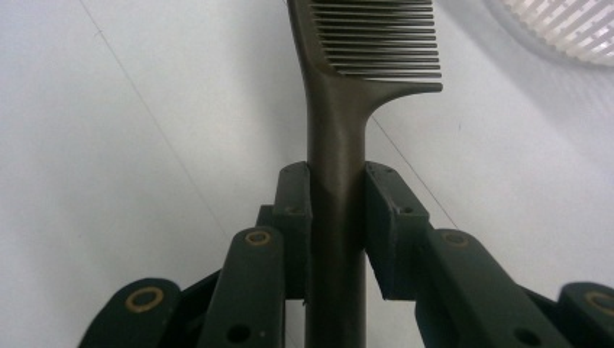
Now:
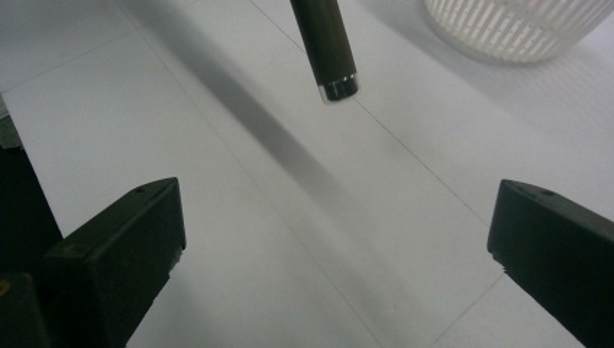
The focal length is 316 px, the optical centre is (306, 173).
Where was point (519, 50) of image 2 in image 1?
[609, 50]
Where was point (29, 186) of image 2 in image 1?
out of view
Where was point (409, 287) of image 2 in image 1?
out of view
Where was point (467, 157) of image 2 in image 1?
[502, 204]
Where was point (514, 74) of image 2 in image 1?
[587, 81]
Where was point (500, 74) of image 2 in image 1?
[567, 79]
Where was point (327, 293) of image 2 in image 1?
out of view
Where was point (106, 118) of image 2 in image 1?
[14, 109]
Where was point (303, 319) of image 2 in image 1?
out of view
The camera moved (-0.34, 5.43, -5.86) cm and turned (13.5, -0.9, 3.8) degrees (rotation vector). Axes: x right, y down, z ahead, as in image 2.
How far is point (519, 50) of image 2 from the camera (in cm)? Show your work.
Same point in image 1: (609, 50)
Lens distortion: small
With the camera's turn undone = (609, 50) rotated by (-13.5, 0.9, -3.8) degrees = (592, 110)
Parallax in x = 592 − 519 = 73 px
Pixels from centre = 592 − 306 = 286 px
Depth = (focal length × move right − pixels from centre × move ahead) ÷ parallax = (316 × (-0.34) − 286 × (-5.86)) ÷ 73 = (-107.44 − (-1675.96)) ÷ 73 = 1568.52 ÷ 73 = 21.5 cm
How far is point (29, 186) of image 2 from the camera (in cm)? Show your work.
Same point in image 1: out of view, so can't triangulate
Depth ≈ 20.2 cm
